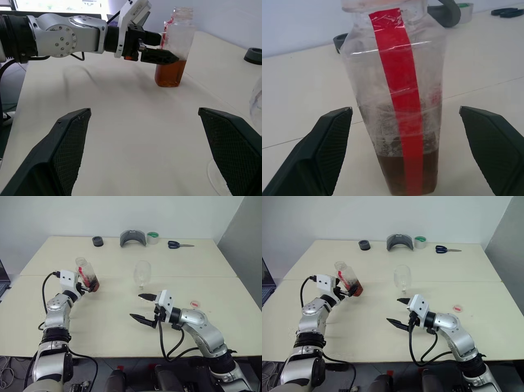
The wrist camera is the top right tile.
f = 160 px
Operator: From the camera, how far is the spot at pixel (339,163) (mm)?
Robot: 77 millimetres.
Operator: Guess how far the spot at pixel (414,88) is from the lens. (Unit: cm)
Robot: 7.8 centimetres.
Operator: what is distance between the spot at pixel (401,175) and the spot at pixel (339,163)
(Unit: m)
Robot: 0.049 metres.
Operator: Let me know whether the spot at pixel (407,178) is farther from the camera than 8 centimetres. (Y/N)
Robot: Y.
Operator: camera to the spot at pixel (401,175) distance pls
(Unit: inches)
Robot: 4.3 inches.
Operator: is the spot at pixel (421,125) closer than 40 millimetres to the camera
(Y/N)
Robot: N.
